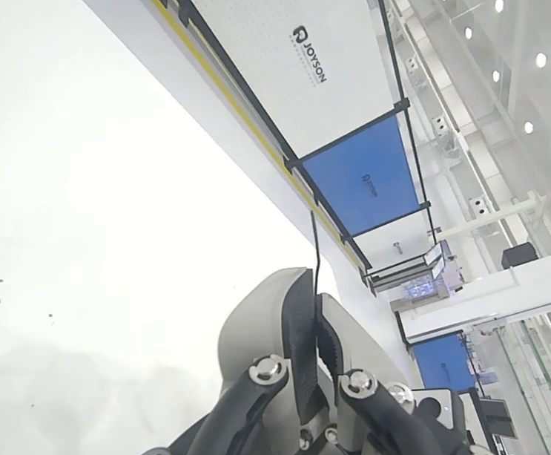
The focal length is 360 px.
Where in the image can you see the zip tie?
[314,237]

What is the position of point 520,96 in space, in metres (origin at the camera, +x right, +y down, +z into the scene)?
(3.606, -1.903, 4.942)

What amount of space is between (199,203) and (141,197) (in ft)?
0.285

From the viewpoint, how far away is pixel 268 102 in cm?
256.5

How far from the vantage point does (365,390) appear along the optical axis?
8.1 centimetres

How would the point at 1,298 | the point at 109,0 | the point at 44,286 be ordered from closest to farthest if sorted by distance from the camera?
the point at 1,298 < the point at 44,286 < the point at 109,0

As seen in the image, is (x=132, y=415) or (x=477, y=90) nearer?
(x=132, y=415)

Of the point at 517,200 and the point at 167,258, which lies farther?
the point at 517,200

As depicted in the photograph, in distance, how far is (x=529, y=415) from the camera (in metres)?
4.129

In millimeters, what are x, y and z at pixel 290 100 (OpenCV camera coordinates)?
(124, -860, 2555)

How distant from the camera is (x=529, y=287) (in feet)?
11.881

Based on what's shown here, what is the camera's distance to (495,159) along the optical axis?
5.220 meters

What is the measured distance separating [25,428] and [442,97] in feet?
21.985

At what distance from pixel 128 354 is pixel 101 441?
5.7 cm

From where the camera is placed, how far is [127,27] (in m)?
1.647

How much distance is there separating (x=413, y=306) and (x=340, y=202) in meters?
2.190

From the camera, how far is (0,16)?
0.920ft

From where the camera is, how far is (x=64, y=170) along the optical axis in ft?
0.866
